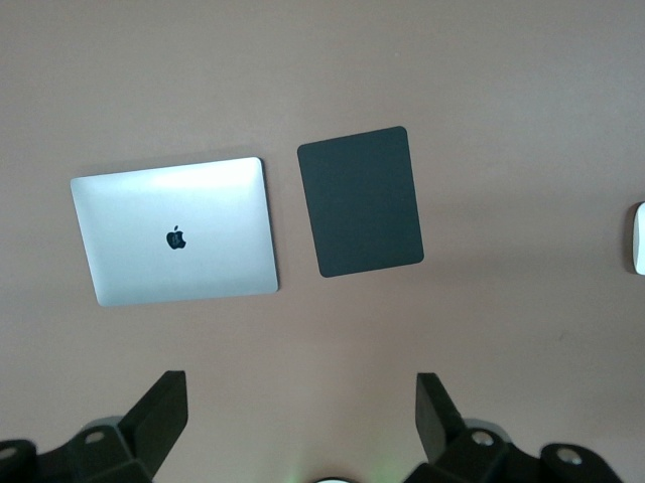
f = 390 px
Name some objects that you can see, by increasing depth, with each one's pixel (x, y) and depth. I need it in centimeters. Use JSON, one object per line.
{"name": "black mouse pad", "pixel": [360, 189], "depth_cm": 59.1}
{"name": "silver laptop", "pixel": [197, 230], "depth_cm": 61.0}

